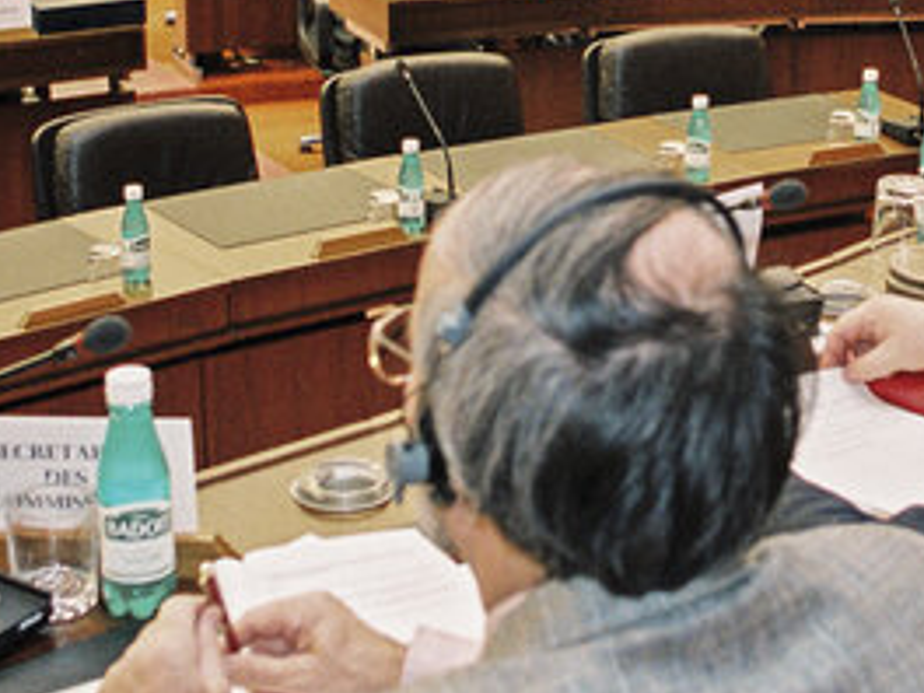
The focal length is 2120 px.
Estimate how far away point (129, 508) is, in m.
2.252
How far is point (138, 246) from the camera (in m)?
3.633
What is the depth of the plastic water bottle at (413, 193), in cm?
392.4
